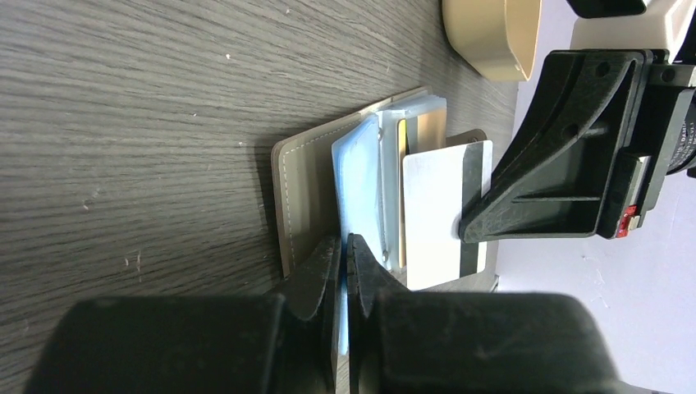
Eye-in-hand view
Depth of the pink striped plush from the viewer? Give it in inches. I can't find the pink striped plush in this picture.
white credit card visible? Yes
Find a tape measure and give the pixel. I can't spot any tape measure.
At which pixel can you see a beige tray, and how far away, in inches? (492, 33), 9 inches
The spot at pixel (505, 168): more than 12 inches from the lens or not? No
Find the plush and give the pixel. No plush in view, so I can't say.
